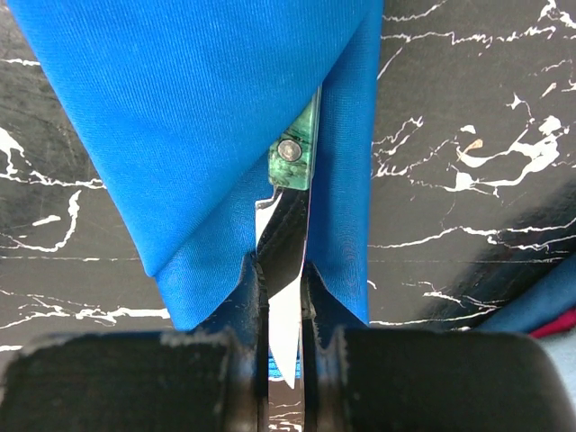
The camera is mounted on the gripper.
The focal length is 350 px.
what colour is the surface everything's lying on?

Black or dark grey with white veins

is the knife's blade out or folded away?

The blade is out.

depth from camera for the spot at pixel x=536, y=261
(in centimetres) Format: JSON

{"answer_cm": 18.2}

Can you tell how far the spot at pixel x=253, y=211 is from the camera (centimetres)? Format: JSON

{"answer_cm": 11.5}

Which one is closer up, the blue folds @ x=180, y=108 or the knife @ x=286, y=297? Format: JSON

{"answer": "blue folds"}

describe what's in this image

A gripper is positioned over a knife with a green handle that's partly covered by blue cloth, on a dark marble-look surface.

